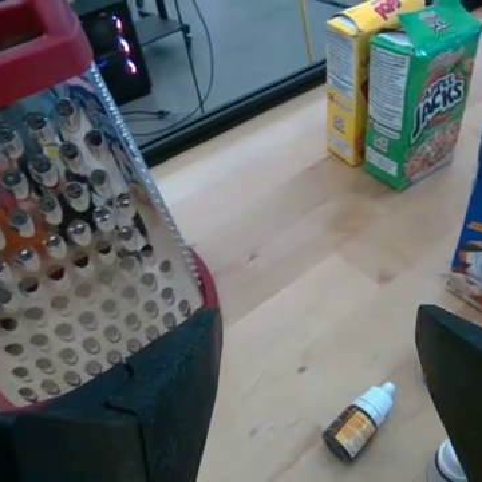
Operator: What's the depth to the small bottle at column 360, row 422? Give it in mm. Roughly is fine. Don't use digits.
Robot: Two hundred twenty-one millimetres.
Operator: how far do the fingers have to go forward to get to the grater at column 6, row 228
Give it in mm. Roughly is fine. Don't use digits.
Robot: Seventy-eight millimetres.
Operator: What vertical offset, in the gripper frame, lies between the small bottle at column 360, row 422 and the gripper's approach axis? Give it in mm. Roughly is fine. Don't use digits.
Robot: Down: one hundred five millimetres.
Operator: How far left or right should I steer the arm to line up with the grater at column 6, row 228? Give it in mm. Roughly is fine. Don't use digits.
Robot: Left: one hundred twenty-six millimetres.
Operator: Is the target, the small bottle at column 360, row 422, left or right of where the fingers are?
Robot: Right.
